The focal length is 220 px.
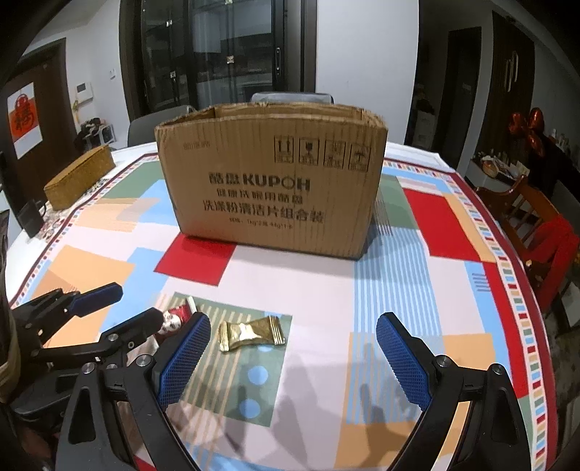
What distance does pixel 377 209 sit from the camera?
0.328 metres

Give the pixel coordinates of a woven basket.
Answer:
(80, 177)

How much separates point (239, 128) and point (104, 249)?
0.295 meters

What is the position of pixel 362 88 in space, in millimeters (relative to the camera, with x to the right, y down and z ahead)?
(403, -935, 1010)

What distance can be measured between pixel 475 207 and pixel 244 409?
20.49 inches

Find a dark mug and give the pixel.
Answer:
(31, 219)

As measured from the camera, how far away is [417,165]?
479mm

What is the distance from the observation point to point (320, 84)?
3.426 ft

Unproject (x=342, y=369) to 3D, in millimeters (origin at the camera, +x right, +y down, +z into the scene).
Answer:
(42, 102, 167)

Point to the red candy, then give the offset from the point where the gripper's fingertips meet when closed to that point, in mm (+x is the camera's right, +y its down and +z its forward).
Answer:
(174, 317), offset (-111, 26, 51)

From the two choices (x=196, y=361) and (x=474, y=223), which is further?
(x=474, y=223)

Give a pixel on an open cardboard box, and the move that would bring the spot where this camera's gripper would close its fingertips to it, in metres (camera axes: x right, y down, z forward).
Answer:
(272, 184), offset (-0.020, -0.097, 0.071)

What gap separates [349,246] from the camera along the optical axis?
23.6cm

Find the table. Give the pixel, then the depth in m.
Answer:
[320,290], 0.226 m

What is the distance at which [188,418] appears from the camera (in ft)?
0.428

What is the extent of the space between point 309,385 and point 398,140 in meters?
1.463

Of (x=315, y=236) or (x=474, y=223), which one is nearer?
(x=315, y=236)

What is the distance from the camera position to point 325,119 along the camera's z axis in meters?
0.151

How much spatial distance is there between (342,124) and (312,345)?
0.609 feet

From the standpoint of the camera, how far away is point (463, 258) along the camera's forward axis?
0.252 m

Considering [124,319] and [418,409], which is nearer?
[418,409]

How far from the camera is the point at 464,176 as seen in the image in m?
1.824
